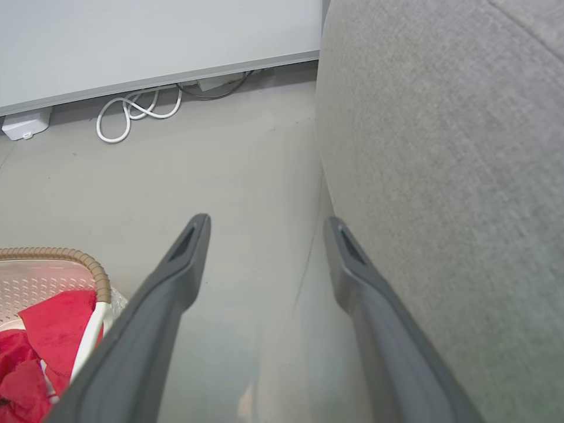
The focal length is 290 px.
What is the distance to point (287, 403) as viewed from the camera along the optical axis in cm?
32.4

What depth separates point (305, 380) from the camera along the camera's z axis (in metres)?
0.336

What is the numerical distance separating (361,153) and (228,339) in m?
0.291

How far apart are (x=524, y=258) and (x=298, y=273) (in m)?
0.334

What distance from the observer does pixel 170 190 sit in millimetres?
511

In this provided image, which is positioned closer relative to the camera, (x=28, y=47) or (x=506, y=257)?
(x=506, y=257)

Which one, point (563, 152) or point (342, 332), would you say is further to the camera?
point (342, 332)

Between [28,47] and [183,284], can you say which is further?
[28,47]

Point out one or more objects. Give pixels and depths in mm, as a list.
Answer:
- grey strip (130,84): 583 mm

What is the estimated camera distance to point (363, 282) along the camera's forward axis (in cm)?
7.5

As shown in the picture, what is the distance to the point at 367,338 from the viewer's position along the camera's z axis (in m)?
0.068

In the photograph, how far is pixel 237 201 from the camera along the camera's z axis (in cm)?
48.8

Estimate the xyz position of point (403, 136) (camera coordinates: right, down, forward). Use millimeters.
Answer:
(62, -39, 150)

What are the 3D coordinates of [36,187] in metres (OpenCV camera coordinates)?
(-0.491, -0.049, 0.537)

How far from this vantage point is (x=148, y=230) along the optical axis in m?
0.467

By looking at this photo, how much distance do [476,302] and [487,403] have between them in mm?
34

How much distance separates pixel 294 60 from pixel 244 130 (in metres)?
0.184

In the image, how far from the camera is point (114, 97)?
68.4cm
